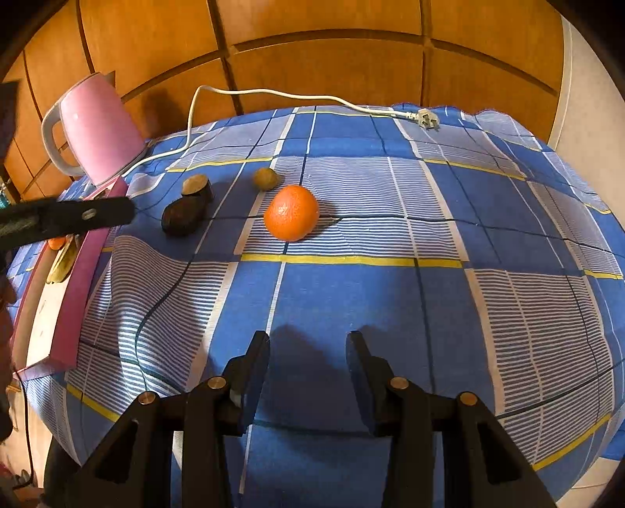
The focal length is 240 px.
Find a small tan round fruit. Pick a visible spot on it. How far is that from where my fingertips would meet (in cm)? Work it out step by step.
Where the fingertips would meet: at (309, 338), depth ≈ 12.9 cm
Small tan round fruit: at (265, 179), depth ≈ 21.6 cm
Forward = object depth - fingertip depth = 21.6 - 12.9 = 8.7 cm
Right of the fingertips ≈ -4.1 cm
Down from the fingertips ≈ -12.6 cm
Straight-line distance = sqrt(forward^2 + right^2 + down^2) = sqrt(8.7^2 + (-4.1)^2 + (-12.6)^2) = 15.9 cm
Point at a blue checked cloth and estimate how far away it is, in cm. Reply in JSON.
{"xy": [474, 260], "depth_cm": 15.0}
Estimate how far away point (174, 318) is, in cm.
14.4
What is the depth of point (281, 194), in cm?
16.1
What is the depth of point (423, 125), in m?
0.298
